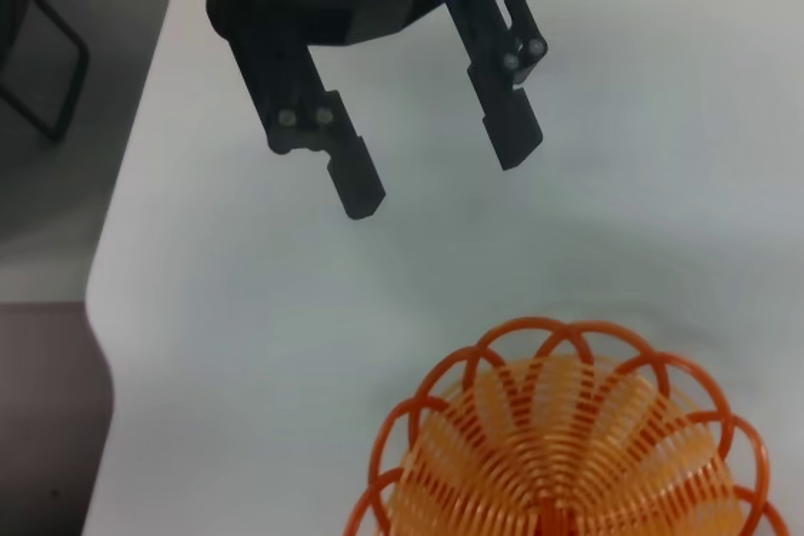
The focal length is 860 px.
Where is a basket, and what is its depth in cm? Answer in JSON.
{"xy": [560, 475], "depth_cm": 28.9}
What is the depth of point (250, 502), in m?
0.299
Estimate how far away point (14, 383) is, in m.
0.669
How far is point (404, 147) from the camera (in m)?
0.385
